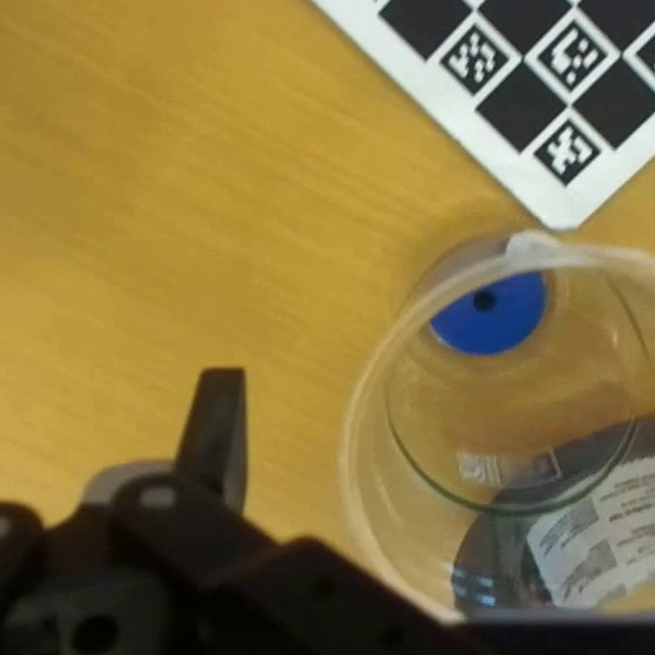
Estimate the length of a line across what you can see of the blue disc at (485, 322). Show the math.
Physical size ~ 3.7 cm
Opposite edges: (441, 342), (547, 296)
Size in the image = sqrt((547 - 441)**2 + (342 - 296)**2) = 116 px
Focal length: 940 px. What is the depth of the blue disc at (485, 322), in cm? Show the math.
Depth = focal length * physical size / size in the image = 940 * 3.7 / 116 = 30.0 cm
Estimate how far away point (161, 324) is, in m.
0.311
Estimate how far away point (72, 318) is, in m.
0.310
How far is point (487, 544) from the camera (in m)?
0.286
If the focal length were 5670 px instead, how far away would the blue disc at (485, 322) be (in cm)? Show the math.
Depth = focal length * physical size / size in the image = 5670 * 3.7 / 116 = 180.9 cm
